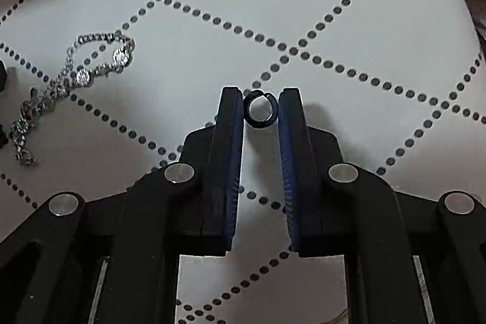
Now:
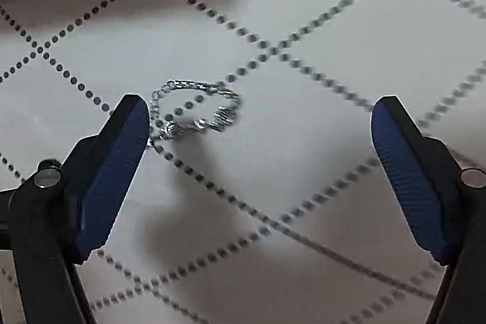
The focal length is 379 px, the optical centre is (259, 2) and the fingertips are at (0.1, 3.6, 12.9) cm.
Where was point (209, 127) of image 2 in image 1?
[110, 70]
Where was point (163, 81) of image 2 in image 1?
[75, 38]
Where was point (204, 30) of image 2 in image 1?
out of view
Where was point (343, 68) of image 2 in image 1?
[218, 2]
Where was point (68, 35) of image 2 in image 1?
[8, 19]
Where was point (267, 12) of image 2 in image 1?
out of view
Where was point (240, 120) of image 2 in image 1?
[134, 60]
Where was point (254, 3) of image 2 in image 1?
out of view
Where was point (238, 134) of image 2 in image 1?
[132, 72]
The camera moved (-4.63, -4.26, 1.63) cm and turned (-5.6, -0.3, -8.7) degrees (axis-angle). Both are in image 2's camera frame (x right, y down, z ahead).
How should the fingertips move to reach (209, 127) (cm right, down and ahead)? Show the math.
Match in image 1: (110, 70)
Lens distortion: significant, but it mostly cancels in the depth
Without the rotation = (110, 70) rotated by (5.6, 0.3, 8.7) degrees = (108, 10)
Shift in y = 10 - 127 = -117 px
Pixels from centre = 10 - 2 = 8 px
Depth = (focal length * move down - pixels from centre * move ahead) / shift = (379 * (-4.26) - 8 * 1.63) / (-117) = (-1614.54 - 13.04) / (-117) = -1627.58 / (-117) = 13.9 cm
Right of the camera ~ -1.9 cm
Down from the camera ~ 4.7 cm
From the fingertips = (right, down, depth) - fingertips = (-1.9, 4.7, 13.9) - (0.1, 3.6, 12.9) = (-2.0, 1.1, 1.0) cm
Between the fingers? maybe
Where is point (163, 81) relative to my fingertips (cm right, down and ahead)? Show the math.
Match in image 1: (75, 38)
Lens distortion: significant, but it mostly cancels in the depth
Without the rotation = (75, 38) rotated by (5.6, 0.3, 8.7) degrees = (77, -27)
Shift in y = -27 - 81 = -108 px
Pixels from centre = -27 - 2 = -29 px
Depth = (focal length * move down - pixels from centre * move ahead) / shift = (379 * (-4.26) - (-29) * 1.63) / (-108) = (-1614.54 - (-47.27)) / (-108) = -1567.27 / (-108) = 14.5 cm
Right of the camera ~ -3.8 cm
Down from the camera ~ 3.1 cm
From the fingertips = (right, down, depth) - fingertips = (-3.8, 3.1, 14.5) - (0.1, 3.6, 12.9) = (-3.9, -0.5, 1.6) cm
Between the fingers? no
